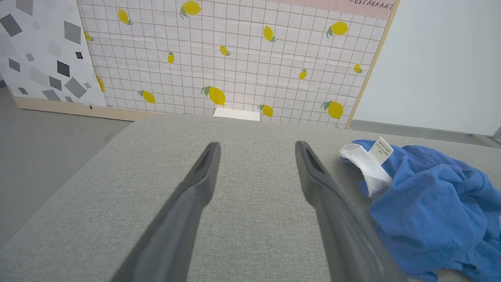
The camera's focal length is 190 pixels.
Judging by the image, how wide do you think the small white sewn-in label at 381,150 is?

0.9 in.

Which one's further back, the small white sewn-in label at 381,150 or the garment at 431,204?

The small white sewn-in label.

